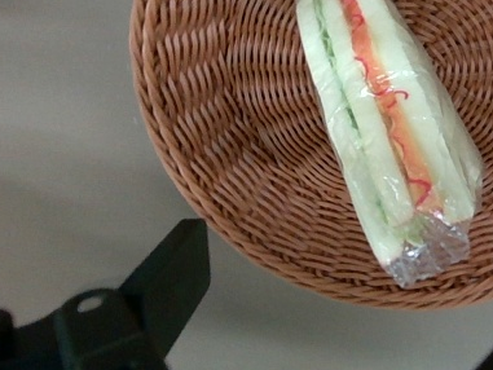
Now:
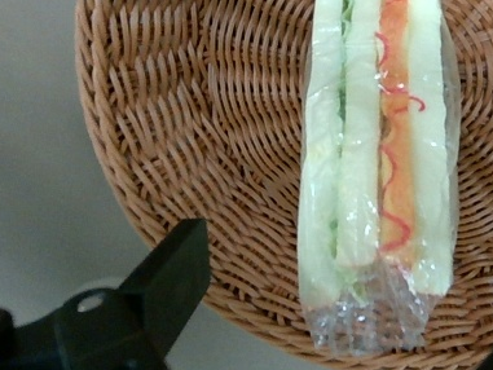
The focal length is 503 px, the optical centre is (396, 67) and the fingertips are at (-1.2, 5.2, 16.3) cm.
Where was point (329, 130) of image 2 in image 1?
[349, 140]
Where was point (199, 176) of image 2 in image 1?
[260, 193]
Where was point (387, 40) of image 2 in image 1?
[363, 59]
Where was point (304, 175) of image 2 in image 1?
[346, 177]
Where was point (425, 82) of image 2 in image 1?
[401, 76]
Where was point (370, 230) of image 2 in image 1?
[399, 195]
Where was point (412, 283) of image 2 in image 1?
[444, 219]
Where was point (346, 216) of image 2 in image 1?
[382, 194]
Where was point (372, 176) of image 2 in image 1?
[388, 159]
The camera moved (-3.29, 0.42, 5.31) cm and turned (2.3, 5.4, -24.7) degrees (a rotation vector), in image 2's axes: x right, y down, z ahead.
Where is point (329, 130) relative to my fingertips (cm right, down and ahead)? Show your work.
Same point in image 1: (349, 140)
Lens distortion: small
With the camera's turn undone = (349, 140) rotated by (-2.3, -5.4, 24.7) degrees = (270, 124)
Parallax in x = 270 − 329 = -59 px
Pixels from centre = 270 − 396 = -126 px
Depth = (focal length × move right − pixels from centre × move ahead) / parallax = (503 × (-3.29) − (-126) × 5.31) / (-59) = (-1654.87 − (-669.06)) / (-59) = -985.81 / (-59) = 16.7 cm
Right of the camera = (x − centre x) × depth / focal length = (329 − 396) × 16.7 / 503 = -2.2 cm
Down from the camera = (y − centre y) × depth / focal length = (130 − 67) × 16.7 / 503 = 2.1 cm
Offset = (right, down, depth) − fingertips = (-2.2, 2.1, 16.7) − (-1.2, 5.2, 16.3) = (-1.0, -3.1, 0.4) cm
Would the fingertips close on that exact spot? no
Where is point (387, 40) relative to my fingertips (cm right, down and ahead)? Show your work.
Same point in image 1: (363, 59)
Lens distortion: small
With the camera's turn undone = (363, 59) rotated by (-2.3, -5.4, 24.7) degrees = (319, 55)
Parallax in x = 319 − 387 = -68 px
Pixels from centre = 319 − 396 = -77 px
Depth = (focal length × move right − pixels from centre × move ahead) / parallax = (503 × (-3.29) − (-77) × 5.31) / (-68) = (-1654.87 − (-408.87)) / (-68) = -1246 / (-68) = 18.3 cm
Right of the camera = (x − centre x) × depth / focal length = (387 − 396) × 18.3 / 503 = -0.3 cm
Down from the camera = (y − centre y) × depth / focal length = (40 − 67) × 18.3 / 503 = -1.0 cm
Offset = (right, down, depth) − fingertips = (-0.3, -1.0, 18.3) − (-1.2, 5.2, 16.3) = (0.9, -6.2, 2.0) cm
Would the fingertips close on that exact spot? no
